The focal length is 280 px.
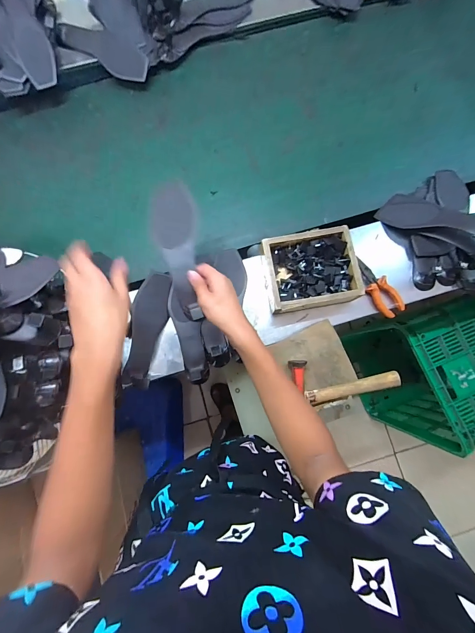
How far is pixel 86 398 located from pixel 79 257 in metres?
0.173

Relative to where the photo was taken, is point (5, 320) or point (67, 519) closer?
point (67, 519)

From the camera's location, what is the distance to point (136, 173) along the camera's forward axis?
707mm

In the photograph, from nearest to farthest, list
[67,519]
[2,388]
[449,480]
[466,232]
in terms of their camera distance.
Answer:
[67,519] < [2,388] < [466,232] < [449,480]

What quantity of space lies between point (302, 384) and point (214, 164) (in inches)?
21.82

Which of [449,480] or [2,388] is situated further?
[449,480]

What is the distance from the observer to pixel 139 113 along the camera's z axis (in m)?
0.717

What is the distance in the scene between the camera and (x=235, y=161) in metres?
0.704

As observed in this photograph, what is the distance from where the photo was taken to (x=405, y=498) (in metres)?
0.299

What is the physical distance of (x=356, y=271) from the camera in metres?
0.569

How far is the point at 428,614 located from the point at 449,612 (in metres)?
0.011

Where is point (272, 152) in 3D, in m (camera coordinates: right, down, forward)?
(0.088, -0.416, 0.722)

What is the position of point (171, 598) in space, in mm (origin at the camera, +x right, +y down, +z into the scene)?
(-49, 209, 211)

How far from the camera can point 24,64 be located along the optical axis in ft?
2.147

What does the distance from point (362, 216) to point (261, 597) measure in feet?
2.299

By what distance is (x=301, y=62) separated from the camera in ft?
2.431

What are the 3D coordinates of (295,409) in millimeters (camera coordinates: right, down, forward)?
(86, 137, 419)

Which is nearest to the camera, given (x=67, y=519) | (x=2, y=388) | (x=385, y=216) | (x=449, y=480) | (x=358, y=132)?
(x=67, y=519)

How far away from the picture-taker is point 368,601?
19.3 centimetres

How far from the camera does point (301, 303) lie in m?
0.544

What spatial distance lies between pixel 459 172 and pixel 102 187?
33.91 inches

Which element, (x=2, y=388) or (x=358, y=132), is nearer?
(x=2, y=388)

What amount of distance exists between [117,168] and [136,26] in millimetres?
325
